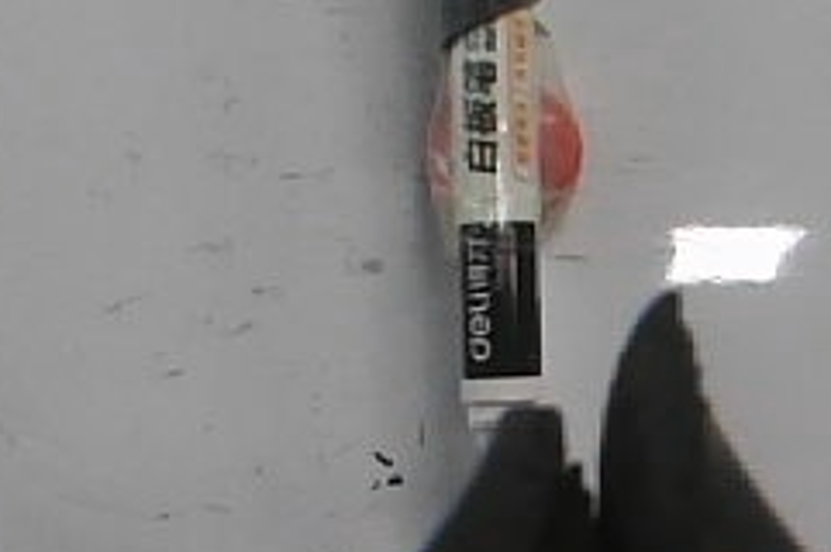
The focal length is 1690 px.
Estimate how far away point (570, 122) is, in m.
0.323
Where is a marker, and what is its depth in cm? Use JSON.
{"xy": [498, 136], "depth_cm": 30.8}
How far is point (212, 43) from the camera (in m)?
0.335
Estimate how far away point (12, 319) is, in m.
0.326
